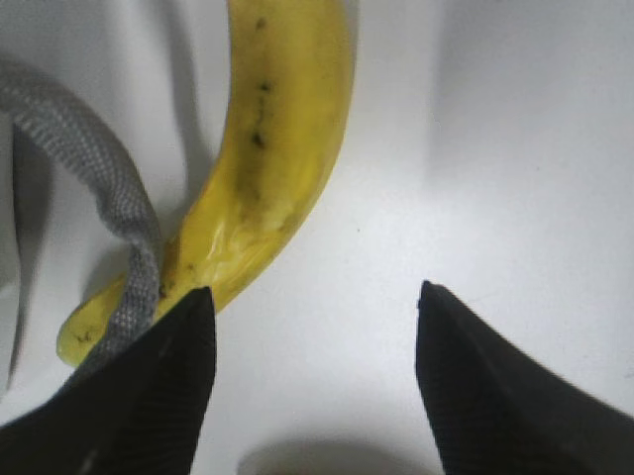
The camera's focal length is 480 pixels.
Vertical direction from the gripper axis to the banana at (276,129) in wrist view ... Up
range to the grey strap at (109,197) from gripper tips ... 7.3 centimeters
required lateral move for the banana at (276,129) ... Left
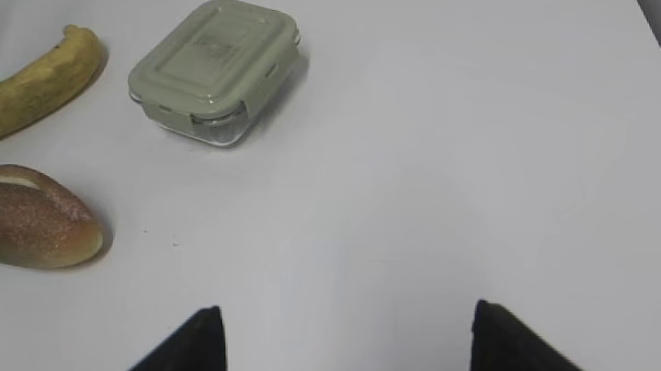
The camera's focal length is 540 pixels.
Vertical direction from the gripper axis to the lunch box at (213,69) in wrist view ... Up
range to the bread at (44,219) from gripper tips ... 31.6 centimeters
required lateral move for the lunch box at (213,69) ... Left
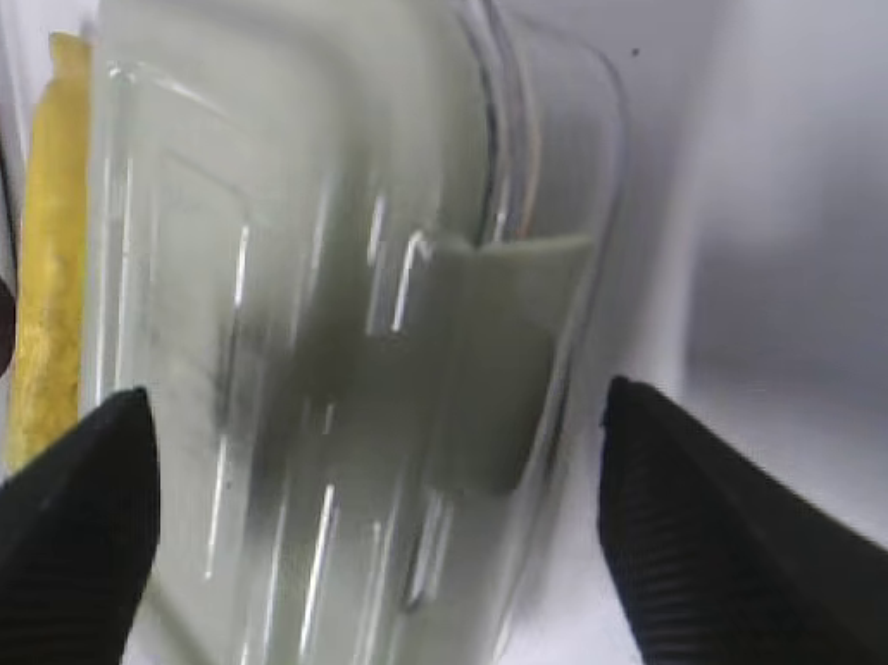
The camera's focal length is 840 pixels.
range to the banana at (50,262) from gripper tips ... 18.3 centimeters
